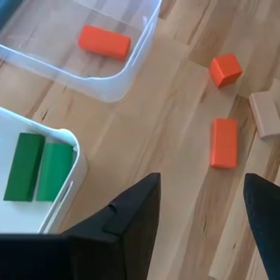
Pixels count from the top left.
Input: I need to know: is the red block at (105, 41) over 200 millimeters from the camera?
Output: Yes
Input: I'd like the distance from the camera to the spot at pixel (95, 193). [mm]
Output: About 301 millimeters
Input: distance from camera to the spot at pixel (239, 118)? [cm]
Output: About 32.1 centimeters
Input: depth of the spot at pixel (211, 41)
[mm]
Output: About 351 millimeters
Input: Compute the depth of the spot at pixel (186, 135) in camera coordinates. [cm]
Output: About 31.6 centimeters
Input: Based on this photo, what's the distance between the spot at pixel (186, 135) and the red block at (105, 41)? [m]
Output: About 0.156 meters
